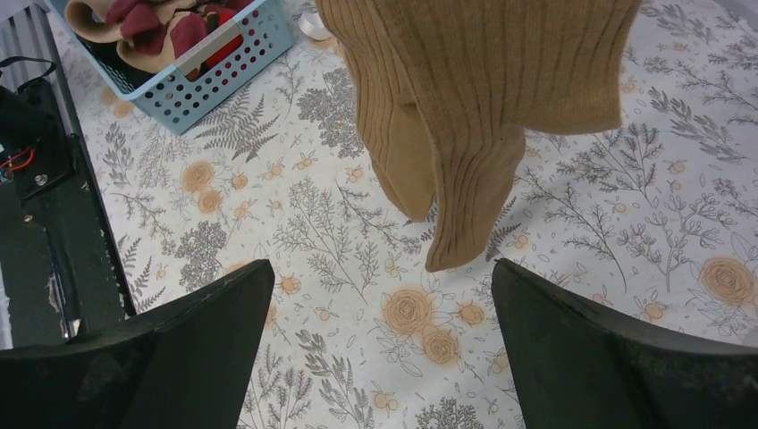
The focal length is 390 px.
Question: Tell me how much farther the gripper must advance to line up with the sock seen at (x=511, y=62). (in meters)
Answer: Close to 0.045 m.

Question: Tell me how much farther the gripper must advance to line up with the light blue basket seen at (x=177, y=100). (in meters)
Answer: Close to 0.305 m.

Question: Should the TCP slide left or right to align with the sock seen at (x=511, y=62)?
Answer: From what I can see, right.

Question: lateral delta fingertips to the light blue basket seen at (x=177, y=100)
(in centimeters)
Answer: Estimate: 23.5 cm to the left.

